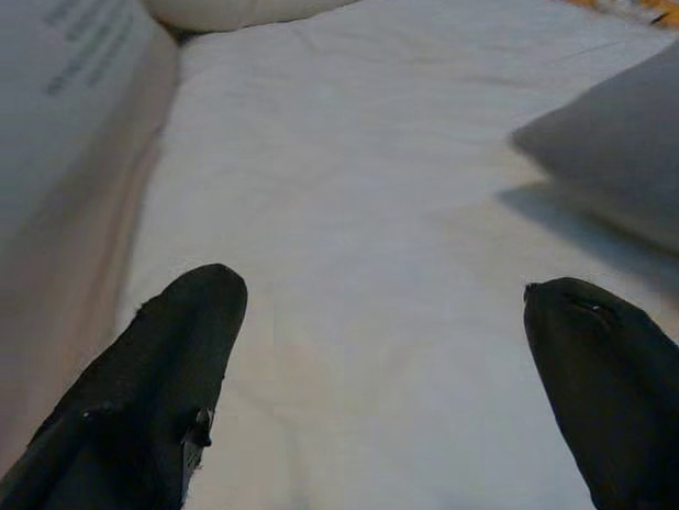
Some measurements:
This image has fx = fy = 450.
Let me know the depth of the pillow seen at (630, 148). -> Approx. 0.266 meters.
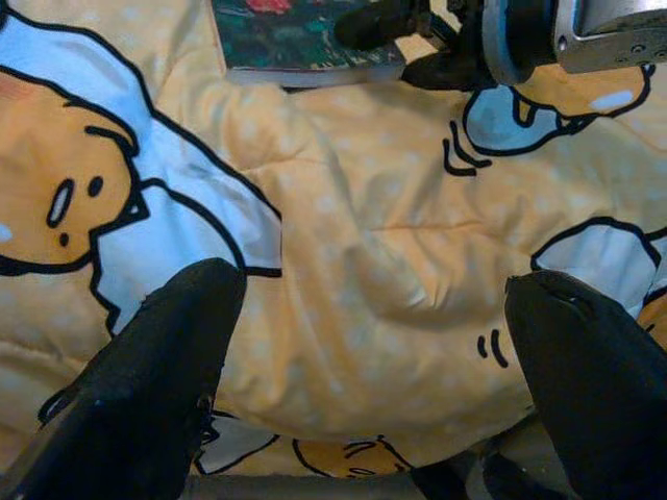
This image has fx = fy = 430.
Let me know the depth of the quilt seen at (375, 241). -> Approx. 0.257 meters.
